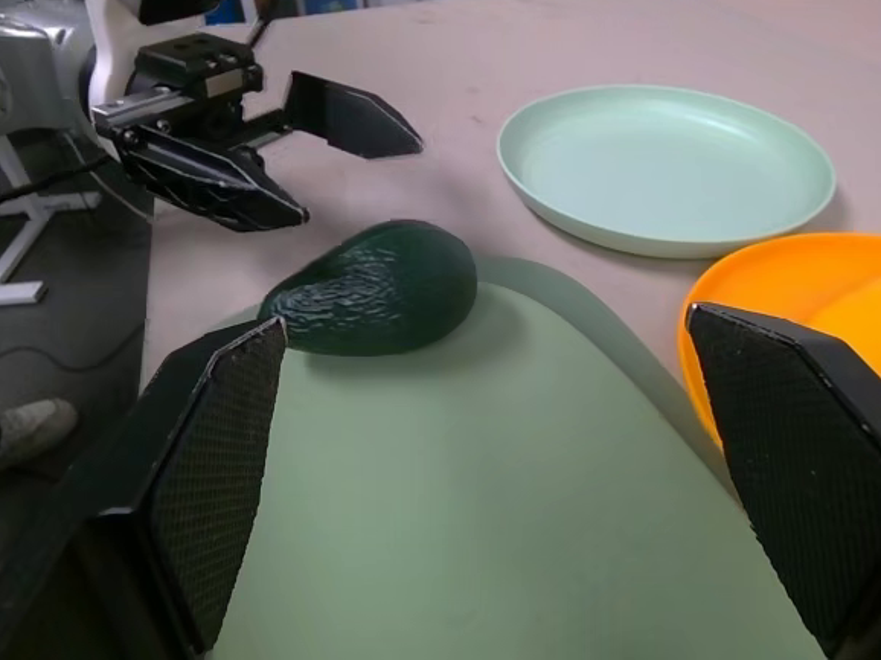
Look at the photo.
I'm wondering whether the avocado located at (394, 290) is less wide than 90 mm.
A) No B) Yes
B)
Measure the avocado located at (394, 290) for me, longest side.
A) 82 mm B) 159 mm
A)
